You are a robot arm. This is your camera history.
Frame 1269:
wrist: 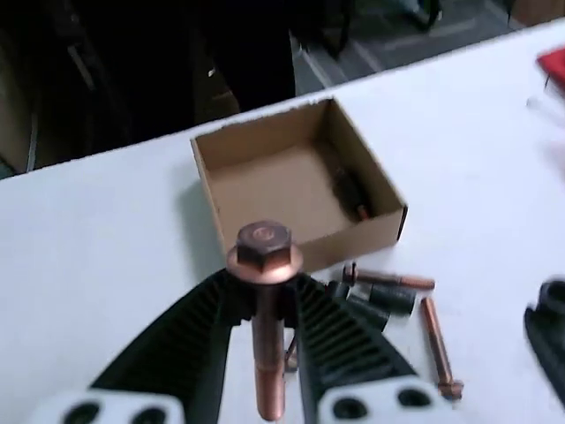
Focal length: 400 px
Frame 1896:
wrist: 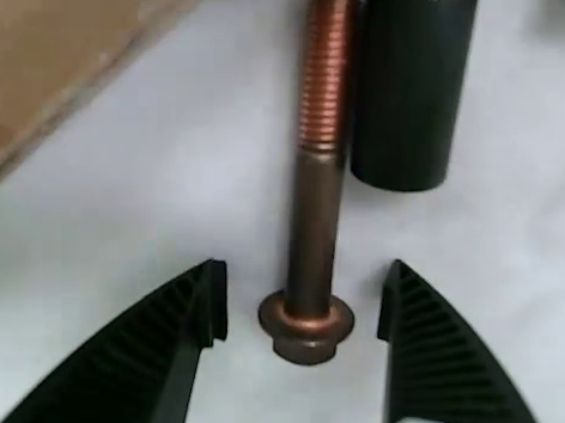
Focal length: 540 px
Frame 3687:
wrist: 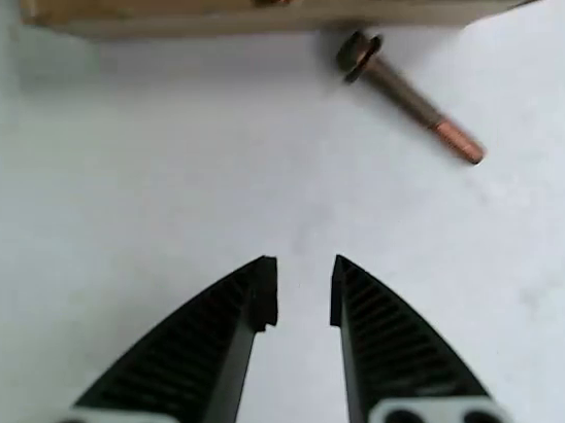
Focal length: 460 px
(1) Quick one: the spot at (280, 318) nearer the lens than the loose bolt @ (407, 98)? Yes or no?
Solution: No.
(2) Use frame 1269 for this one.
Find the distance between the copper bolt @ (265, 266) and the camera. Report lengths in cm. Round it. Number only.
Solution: 12
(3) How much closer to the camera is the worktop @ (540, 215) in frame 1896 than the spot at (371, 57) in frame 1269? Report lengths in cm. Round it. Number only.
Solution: 152
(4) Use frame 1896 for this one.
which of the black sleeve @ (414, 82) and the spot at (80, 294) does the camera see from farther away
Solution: spot at (80, 294)
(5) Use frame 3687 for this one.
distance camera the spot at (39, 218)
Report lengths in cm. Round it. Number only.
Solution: 20
